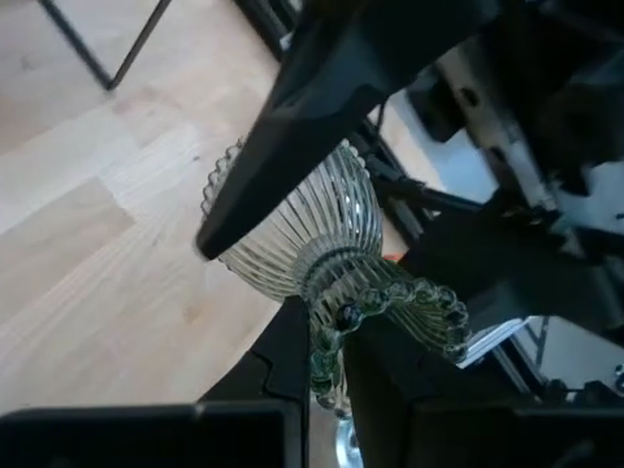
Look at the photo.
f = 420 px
| the surface at <94, 230> to the surface at <619, 421> dist | 33.9 cm |
| the surface at <368, 367> to the surface at <51, 113> dist | 34.3 cm |
| the surface at <4, 163> to the surface at <128, 118> dist | 10.8 cm |
